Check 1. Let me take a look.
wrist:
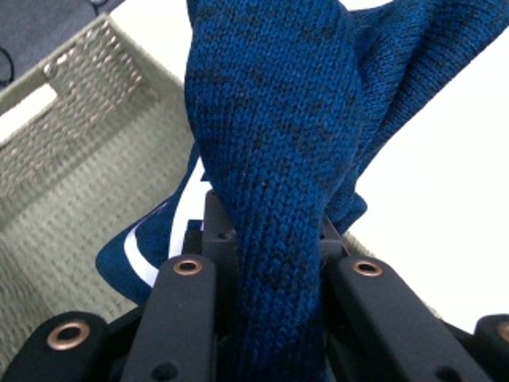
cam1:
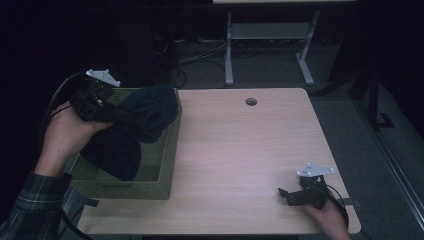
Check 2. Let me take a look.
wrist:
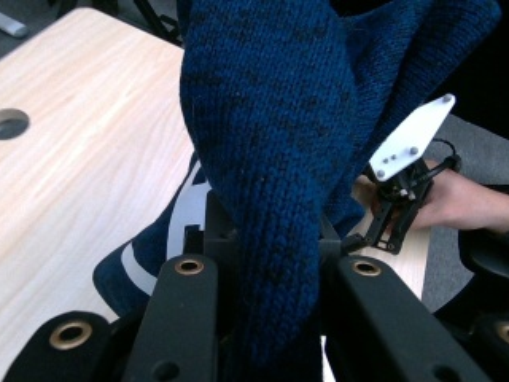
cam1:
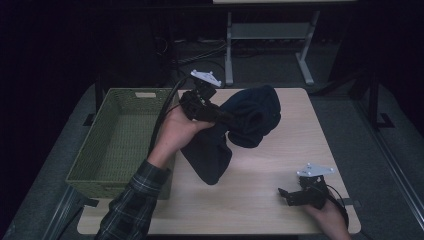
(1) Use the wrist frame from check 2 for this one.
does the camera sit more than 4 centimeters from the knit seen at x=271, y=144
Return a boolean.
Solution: True
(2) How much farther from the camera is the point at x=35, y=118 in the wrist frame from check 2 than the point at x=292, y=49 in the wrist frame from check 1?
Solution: 30.1 centimeters
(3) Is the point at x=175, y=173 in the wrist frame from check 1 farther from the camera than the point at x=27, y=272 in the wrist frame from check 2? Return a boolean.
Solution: True
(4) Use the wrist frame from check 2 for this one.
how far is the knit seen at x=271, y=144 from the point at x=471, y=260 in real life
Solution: 44.9 centimeters
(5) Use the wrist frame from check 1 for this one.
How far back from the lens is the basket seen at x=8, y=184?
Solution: 37.4 centimeters
